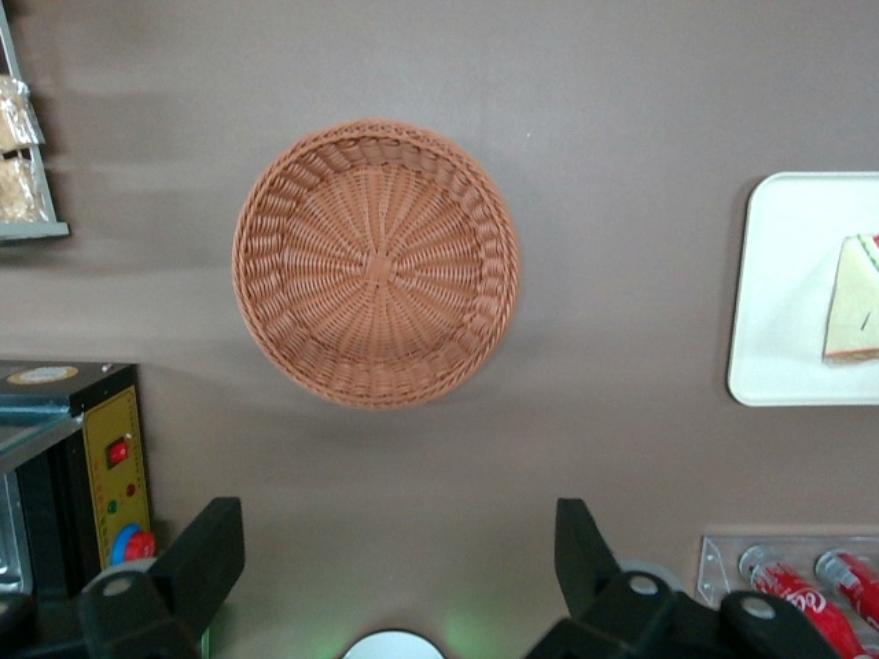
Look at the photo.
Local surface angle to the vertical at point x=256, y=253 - 37°
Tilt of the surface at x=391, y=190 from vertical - 89°
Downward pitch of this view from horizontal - 78°
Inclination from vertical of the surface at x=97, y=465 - 2°
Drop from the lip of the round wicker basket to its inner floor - 0.043 meters
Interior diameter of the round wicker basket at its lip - 0.276 meters
